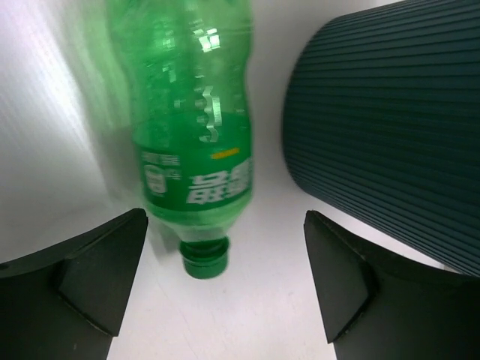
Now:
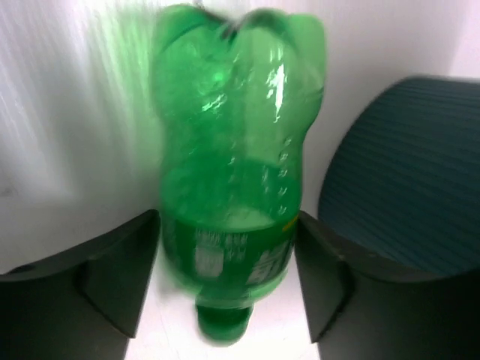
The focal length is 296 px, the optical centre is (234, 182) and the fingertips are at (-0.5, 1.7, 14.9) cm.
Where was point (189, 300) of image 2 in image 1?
[180, 255]
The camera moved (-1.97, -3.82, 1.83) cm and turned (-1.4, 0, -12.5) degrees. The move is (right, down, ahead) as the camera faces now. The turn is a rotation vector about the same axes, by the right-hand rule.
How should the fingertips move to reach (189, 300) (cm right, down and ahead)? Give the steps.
In image 1: (180, 255)
Lens distortion: small
Without the rotation = (180, 255) rotated by (1.4, 0, 12.5) degrees = (167, 234)
Disparity in y = 234 - 300 = -66 px
Pixels from centre = 234 - 182 = 52 px
Depth = (focal length · move down - pixels from centre · move ahead) / disparity = (296 · (-3.82) - 52 · 1.83) / (-66) = (-1130.72 - 95.16) / (-66) = -1225.88 / (-66) = 18.6 cm
Right of the camera = (x - centre x) · depth / focal length = (189 - 234) · 18.6 / 296 = -2.8 cm
Down from the camera = (y - centre y) · depth / focal length = (300 - 182) · 18.6 / 296 = 7.4 cm
Offset = (right, down, depth) - fingertips = (-2.8, 7.4, 18.6) - (-0.5, 1.7, 14.9) = (-2.3, 5.7, 3.7) cm
Between the fingers? no
